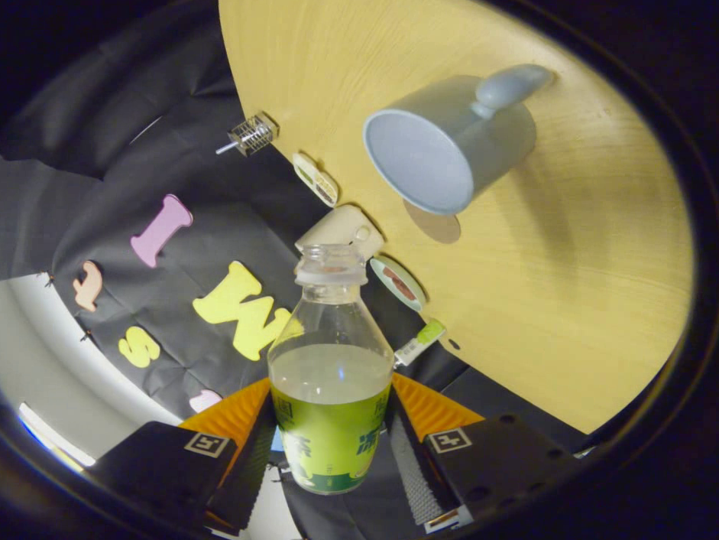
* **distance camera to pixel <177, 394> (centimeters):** 79.7
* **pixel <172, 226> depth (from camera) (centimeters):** 66.5
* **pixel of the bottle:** <331, 375>
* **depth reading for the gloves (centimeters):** Not visible.
